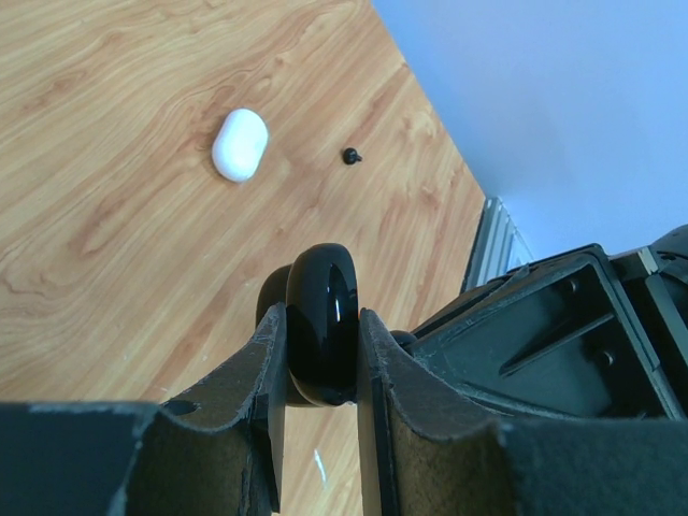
Question: From this vantage point, how far off is the spot at 24,278, in centimeters?
Answer: 25.1 cm or so.

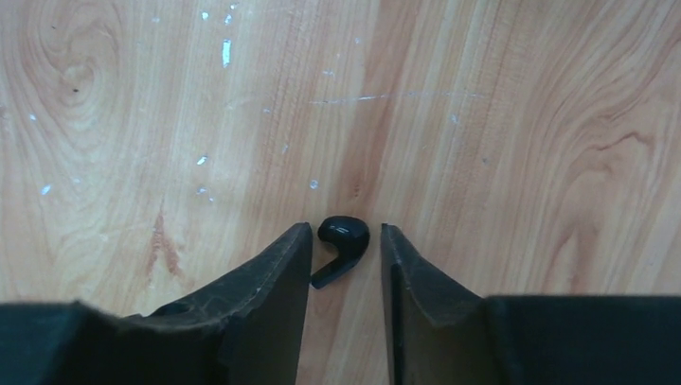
Question: From this vantage point, how far off is the spot at 398,300, in centimeters?
Answer: 10.3 cm or so.

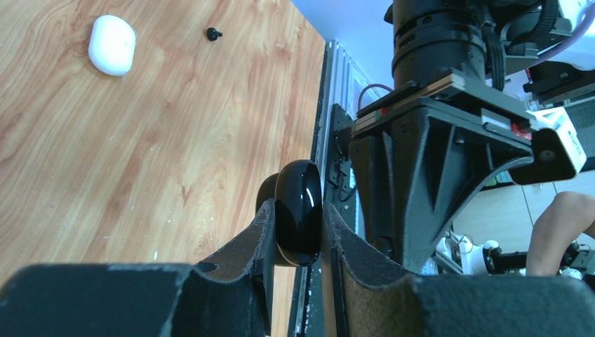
Question: From this vantage point, how far off is the spot at 544,93, in centimeters?
Answer: 38.6 cm or so.

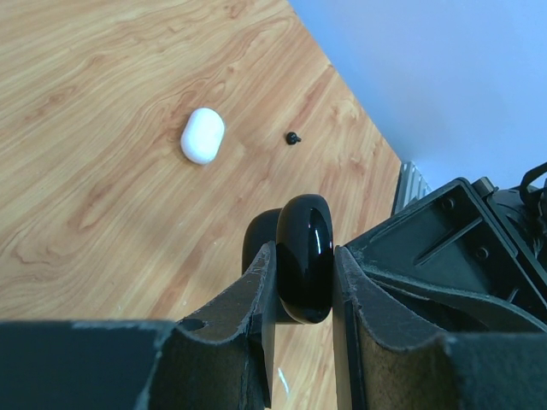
Question: From this vantage point, how far off is the spot at 173,274, in centimeters?
Answer: 34.1 cm or so.

